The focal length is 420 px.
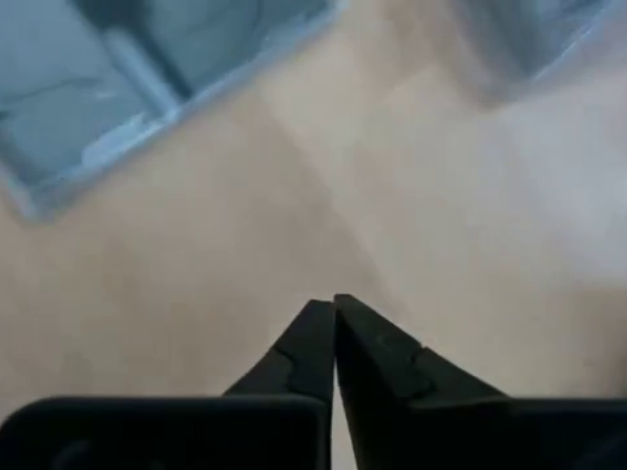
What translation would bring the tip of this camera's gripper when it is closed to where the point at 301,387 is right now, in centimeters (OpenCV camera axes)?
(-0.7, 0.2, -5.0)

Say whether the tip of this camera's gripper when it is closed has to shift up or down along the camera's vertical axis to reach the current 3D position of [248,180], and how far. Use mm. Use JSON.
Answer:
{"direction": "up", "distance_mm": 39}

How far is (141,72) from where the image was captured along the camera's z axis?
13.2 cm

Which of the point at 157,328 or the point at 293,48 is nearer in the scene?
the point at 157,328

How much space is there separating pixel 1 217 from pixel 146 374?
0.205ft

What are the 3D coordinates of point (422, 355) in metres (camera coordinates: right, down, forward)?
(0.018, 0.020, 0.072)

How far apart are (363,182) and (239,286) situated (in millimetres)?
68

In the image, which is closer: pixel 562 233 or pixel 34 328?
pixel 34 328

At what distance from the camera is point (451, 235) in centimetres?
19.9

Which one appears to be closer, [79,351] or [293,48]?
[79,351]

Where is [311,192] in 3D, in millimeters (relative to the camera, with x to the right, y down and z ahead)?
(-1, -16, 164)

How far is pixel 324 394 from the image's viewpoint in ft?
0.192

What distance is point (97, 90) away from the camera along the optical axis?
127mm

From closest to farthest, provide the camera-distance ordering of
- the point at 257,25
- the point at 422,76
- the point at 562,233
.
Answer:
the point at 257,25, the point at 422,76, the point at 562,233

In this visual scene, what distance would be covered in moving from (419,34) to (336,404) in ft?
0.543

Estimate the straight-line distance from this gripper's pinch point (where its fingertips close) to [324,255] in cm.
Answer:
5.7

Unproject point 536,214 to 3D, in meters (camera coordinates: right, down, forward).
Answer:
(0.119, -0.011, 0.231)

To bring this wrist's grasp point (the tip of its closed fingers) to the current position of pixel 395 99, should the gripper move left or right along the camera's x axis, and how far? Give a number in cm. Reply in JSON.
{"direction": "right", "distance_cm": 3.1}

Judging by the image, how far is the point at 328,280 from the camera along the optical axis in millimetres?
165

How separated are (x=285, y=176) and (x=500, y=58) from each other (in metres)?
0.142

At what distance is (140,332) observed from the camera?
0.130 metres

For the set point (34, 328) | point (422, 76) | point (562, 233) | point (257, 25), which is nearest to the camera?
point (34, 328)

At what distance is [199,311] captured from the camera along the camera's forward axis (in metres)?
0.139

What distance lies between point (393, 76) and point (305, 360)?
0.155m

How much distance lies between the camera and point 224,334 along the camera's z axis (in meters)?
0.143

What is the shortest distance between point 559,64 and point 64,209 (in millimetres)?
265

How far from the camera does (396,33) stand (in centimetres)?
19.0
